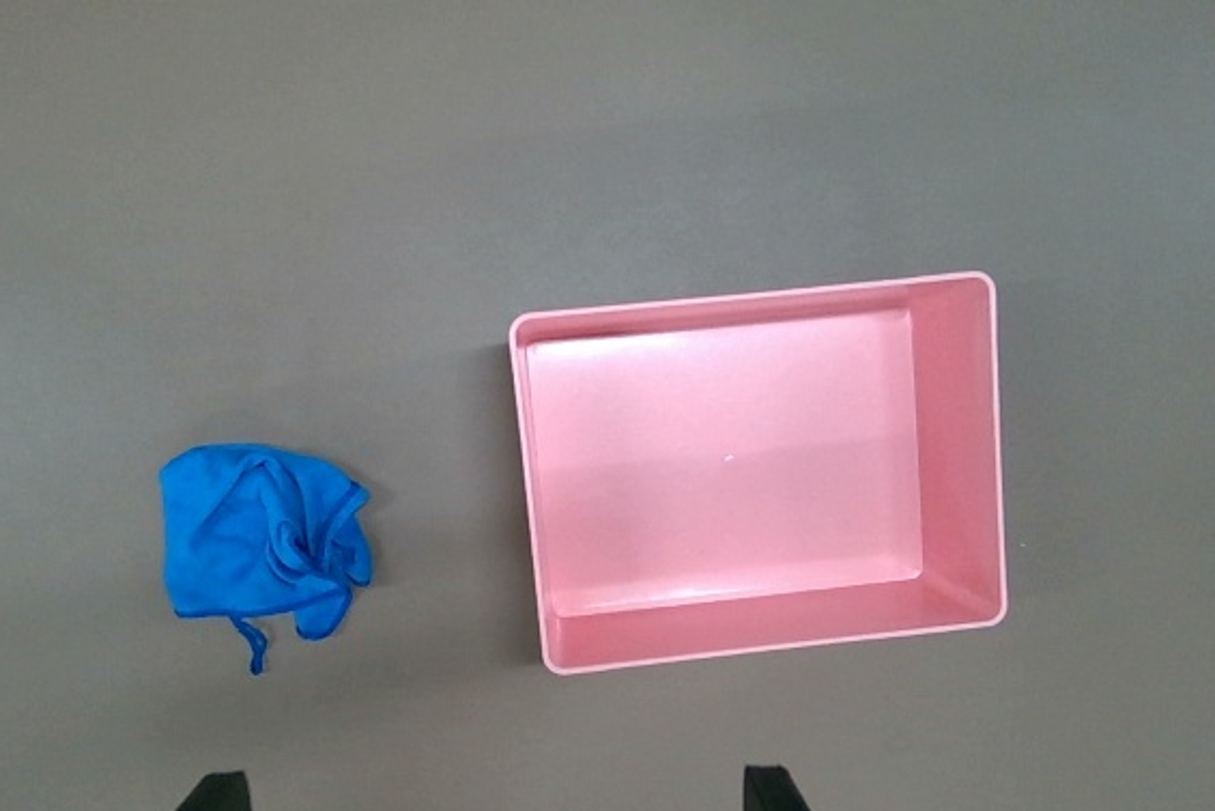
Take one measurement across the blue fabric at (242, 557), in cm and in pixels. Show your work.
Actual size ≈ 15.0 cm
Edges: (165, 561), (367, 553)
Apparent size = √((367 − 165)² + (561 − 553)²) = 202 px
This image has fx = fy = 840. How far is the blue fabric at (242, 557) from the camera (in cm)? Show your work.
Depth = focal length × actual size ÷ apparent size = 840 × 15.0 ÷ 202 = 62.4 cm
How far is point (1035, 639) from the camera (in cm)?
67.7
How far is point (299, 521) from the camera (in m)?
0.62
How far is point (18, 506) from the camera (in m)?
0.64
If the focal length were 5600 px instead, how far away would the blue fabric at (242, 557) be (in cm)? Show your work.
Depth = focal length × actual size ÷ apparent size = 5600 × 15.0 ÷ 202 = 415.8 cm
